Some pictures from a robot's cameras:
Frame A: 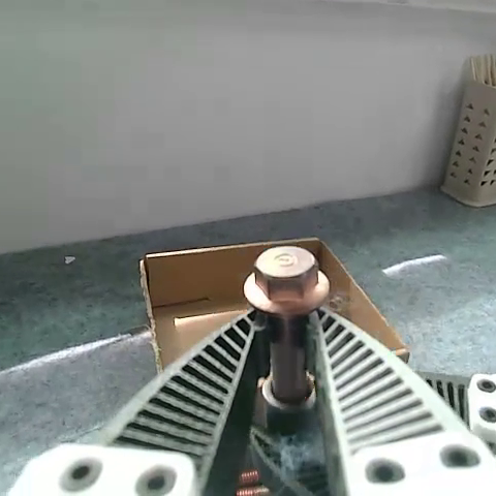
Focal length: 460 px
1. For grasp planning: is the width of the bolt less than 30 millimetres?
Yes
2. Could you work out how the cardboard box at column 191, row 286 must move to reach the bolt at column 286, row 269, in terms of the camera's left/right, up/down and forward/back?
Right 86 millimetres; up 27 millimetres; back 279 millimetres
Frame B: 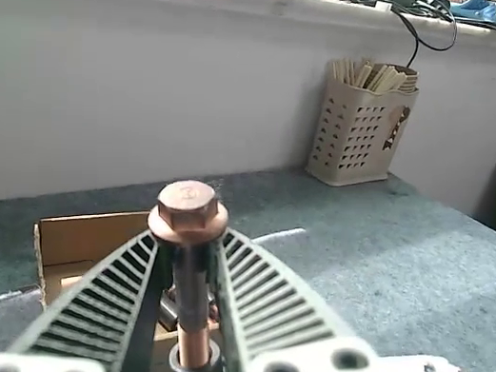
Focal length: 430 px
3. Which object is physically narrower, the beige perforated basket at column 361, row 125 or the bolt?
The bolt
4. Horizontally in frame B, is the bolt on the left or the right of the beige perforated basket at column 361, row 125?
Left
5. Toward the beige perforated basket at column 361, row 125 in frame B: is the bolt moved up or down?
Up
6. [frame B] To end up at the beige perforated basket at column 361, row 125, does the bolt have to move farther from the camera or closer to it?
Farther
